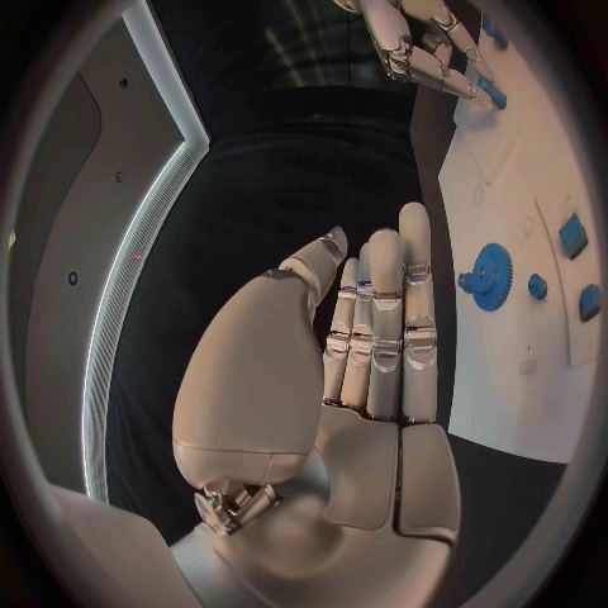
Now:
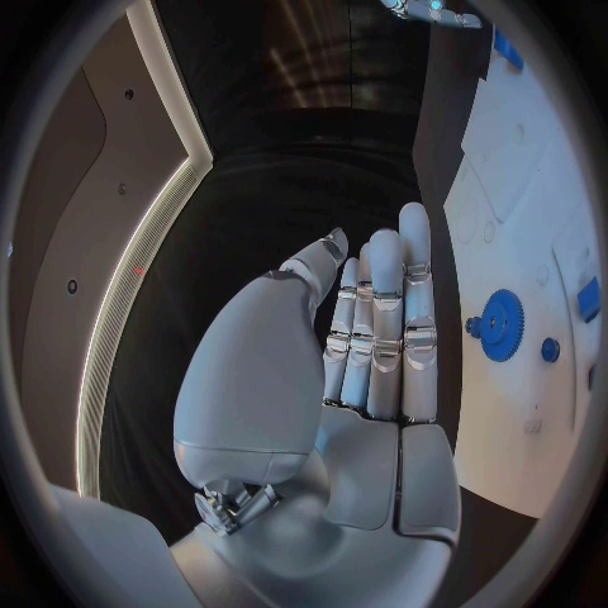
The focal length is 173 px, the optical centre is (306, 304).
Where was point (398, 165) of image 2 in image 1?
[396, 143]
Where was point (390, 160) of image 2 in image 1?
[388, 138]
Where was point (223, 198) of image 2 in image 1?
[221, 179]
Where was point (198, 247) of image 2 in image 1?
[197, 229]
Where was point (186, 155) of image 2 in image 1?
[183, 139]
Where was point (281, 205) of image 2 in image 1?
[280, 184]
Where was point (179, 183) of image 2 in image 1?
[176, 167]
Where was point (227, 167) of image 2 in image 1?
[224, 149]
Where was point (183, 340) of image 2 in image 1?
[185, 320]
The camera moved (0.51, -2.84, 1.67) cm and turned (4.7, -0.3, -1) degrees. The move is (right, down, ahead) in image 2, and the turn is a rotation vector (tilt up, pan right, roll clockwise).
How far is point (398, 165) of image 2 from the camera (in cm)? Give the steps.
Match in image 1: (396, 143)
Lens distortion: too large to triangulate
Estimated depth ≈ 81.9 cm
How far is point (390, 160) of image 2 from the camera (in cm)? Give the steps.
Match in image 1: (388, 138)
Lens distortion: too large to triangulate
Estimated depth ≈ 83.9 cm
